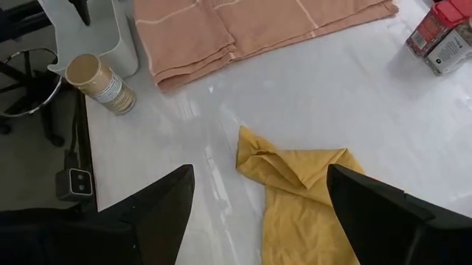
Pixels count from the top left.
how to center the jaws on the red-lidded jar at x=450, y=13? left or right, up or down, how much
A rough figure will do. Tell me briefly. 0.31 m to the right and 0.10 m up should do it.
sideways + vertical offset from gripper axis to the spice jar at x=91, y=76
A rough figure will do. Tell me briefly. Slide 0.24 m to the left and 0.01 m up.
How far is the spice jar at x=91, y=76 beyond where the jaws currently end, along the gripper axis? A rough figure will do. Tell me briefly. I'd say 0.27 m.
